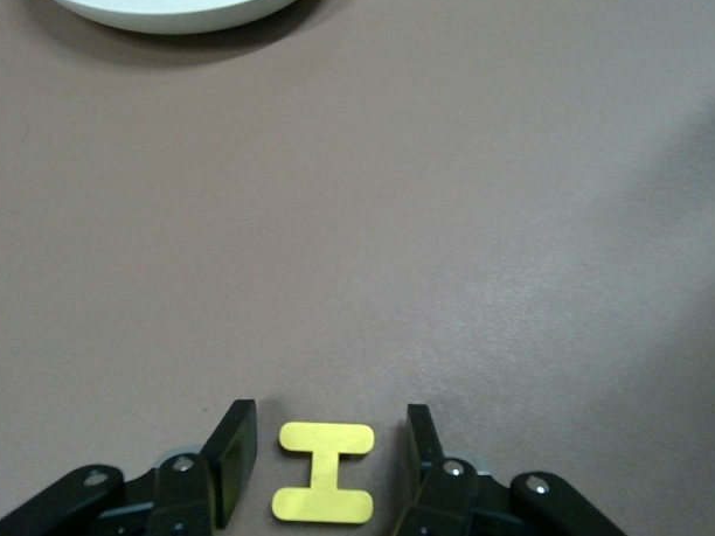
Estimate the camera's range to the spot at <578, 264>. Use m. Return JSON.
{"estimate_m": 0.189}

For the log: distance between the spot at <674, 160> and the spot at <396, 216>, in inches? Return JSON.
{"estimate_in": 5.5}

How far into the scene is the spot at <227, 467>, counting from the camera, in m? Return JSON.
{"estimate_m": 0.124}

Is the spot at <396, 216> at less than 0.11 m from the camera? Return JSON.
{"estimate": false}

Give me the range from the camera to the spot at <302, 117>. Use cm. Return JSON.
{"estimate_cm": 22.6}

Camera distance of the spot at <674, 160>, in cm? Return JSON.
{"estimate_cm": 21.6}

